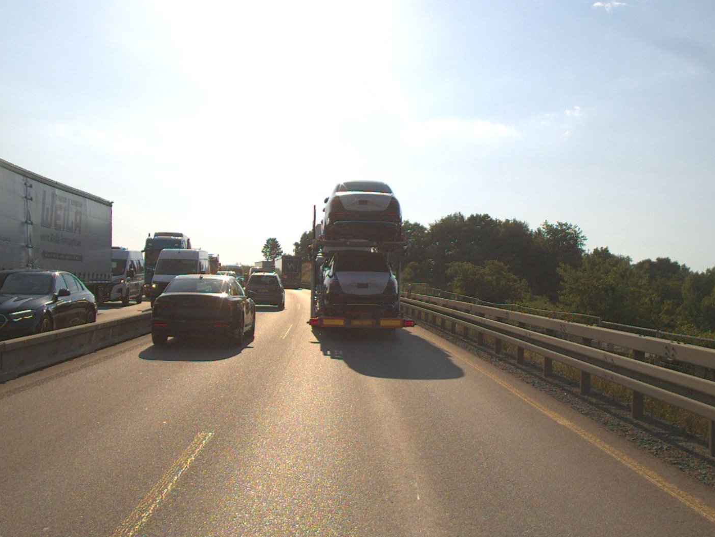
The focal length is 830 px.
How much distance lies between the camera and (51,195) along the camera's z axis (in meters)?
23.8

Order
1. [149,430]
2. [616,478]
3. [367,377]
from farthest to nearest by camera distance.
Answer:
[367,377] > [149,430] > [616,478]

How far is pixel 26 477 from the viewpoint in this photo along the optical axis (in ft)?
20.5

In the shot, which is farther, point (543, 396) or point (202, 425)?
point (543, 396)

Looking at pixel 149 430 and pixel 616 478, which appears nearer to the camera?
pixel 616 478

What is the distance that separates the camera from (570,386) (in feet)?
39.1

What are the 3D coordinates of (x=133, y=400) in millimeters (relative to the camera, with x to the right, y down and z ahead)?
(-2660, 1501, 9853)

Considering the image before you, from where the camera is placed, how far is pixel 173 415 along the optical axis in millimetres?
8871

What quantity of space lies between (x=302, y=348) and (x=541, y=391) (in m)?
6.97

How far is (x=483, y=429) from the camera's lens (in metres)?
8.34

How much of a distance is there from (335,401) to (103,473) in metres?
4.06

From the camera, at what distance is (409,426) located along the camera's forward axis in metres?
8.50

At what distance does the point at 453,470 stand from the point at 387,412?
280 centimetres

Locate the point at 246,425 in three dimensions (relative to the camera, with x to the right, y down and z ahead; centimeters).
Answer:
(-112, 150, 836)

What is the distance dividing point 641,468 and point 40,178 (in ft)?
65.3

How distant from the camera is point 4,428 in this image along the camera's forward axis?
317 inches

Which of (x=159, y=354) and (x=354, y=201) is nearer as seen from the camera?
(x=159, y=354)

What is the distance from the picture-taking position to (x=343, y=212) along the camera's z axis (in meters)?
19.4

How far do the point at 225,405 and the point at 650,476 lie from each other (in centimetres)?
506

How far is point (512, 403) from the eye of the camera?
10.2 meters

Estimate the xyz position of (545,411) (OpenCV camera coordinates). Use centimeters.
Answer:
(218, 157, 951)

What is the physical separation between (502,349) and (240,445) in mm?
11151

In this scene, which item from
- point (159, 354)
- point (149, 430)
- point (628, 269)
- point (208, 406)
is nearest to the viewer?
point (149, 430)
